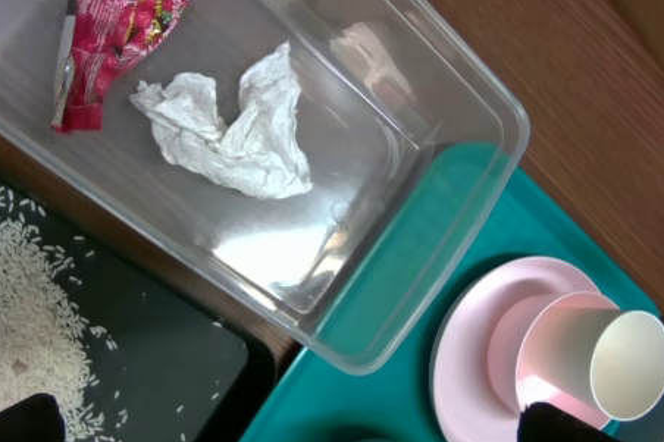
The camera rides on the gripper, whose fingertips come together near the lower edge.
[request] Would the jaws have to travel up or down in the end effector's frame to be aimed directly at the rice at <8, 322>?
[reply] Down
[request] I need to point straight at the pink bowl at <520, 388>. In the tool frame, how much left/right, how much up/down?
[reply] Right by 6.9 inches; down by 7.1 inches
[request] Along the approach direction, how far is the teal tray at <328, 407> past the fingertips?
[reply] ~8.0 inches
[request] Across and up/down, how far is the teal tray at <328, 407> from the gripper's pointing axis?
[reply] Right by 1.1 inches; down by 7.6 inches
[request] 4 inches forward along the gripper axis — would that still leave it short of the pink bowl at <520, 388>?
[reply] Yes
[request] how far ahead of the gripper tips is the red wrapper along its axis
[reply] ~9.3 inches
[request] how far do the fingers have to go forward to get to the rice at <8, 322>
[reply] ~6.8 inches
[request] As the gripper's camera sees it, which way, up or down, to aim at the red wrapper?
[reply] Up
